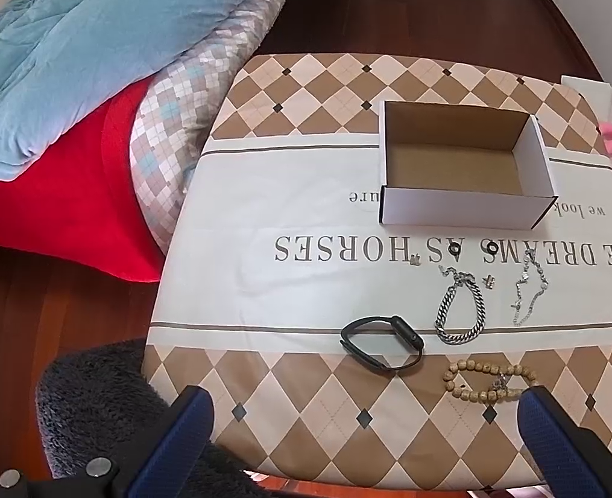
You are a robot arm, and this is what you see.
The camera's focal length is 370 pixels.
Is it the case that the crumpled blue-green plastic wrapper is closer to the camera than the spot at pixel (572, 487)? This photo doesn't show any crumpled blue-green plastic wrapper.
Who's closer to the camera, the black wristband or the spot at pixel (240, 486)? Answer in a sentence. The spot at pixel (240, 486) is closest.
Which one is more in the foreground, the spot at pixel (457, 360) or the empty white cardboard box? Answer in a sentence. The nearer one is the spot at pixel (457, 360).
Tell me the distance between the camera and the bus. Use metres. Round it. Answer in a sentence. I can't tell, because I don't see any bus.
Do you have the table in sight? yep
